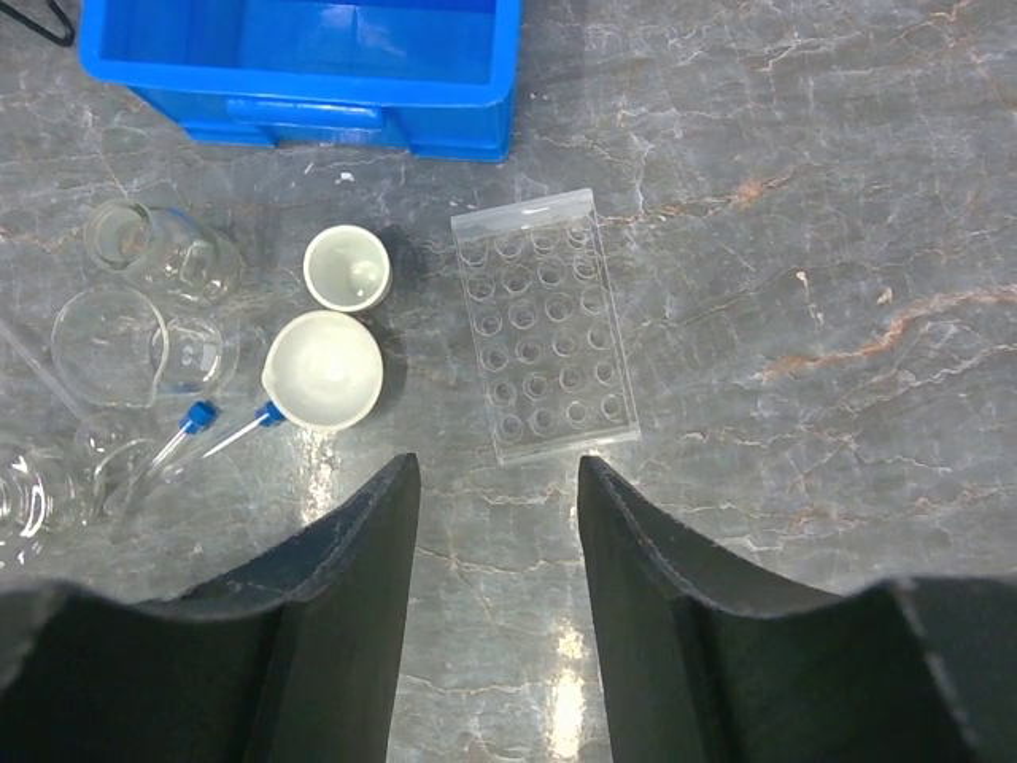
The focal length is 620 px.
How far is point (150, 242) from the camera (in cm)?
28.6
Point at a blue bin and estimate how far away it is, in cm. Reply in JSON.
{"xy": [304, 54], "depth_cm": 35.8}
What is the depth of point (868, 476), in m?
0.35
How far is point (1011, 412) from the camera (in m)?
0.34
